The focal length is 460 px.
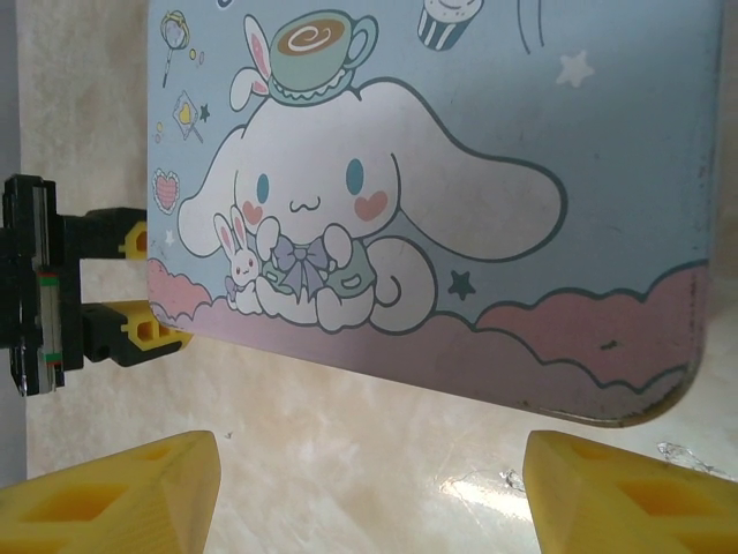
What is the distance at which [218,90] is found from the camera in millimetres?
140

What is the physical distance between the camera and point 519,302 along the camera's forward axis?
0.268 feet

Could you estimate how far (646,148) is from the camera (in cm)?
6.8

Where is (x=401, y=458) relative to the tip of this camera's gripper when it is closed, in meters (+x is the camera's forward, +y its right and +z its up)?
(0.096, 0.013, -0.039)

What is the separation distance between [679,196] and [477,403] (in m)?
0.117

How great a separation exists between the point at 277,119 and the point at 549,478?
0.350 ft

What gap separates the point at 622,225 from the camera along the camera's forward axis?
7.1 cm

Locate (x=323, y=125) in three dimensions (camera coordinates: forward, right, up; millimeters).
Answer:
(112, -11, 39)

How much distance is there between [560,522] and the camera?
0.077 metres

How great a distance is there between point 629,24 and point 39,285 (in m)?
0.226

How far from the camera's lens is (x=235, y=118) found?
13.5 centimetres

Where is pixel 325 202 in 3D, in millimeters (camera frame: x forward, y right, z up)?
(112, -11, 20)

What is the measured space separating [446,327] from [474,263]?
0.046ft

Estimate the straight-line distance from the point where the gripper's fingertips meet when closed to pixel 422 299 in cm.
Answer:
3.3

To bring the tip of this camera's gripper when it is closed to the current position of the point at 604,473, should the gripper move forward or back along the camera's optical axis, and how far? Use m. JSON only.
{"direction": "back", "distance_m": 0.022}

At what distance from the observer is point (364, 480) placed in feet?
0.666

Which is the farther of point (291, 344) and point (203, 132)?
point (203, 132)

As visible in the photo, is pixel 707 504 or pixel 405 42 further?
pixel 405 42

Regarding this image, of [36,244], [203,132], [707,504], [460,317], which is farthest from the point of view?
[36,244]

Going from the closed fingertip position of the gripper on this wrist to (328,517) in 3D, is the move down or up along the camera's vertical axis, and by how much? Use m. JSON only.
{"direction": "down", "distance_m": 0.079}

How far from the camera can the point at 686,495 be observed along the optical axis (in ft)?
0.222

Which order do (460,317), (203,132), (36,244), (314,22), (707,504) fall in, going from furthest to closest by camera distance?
1. (36,244)
2. (203,132)
3. (314,22)
4. (460,317)
5. (707,504)

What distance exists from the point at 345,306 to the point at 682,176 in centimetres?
7.0

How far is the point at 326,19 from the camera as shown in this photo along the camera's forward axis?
110 mm

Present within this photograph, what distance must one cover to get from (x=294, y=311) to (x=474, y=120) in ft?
0.212

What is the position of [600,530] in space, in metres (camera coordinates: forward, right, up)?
(0.065, 0.033, -0.036)
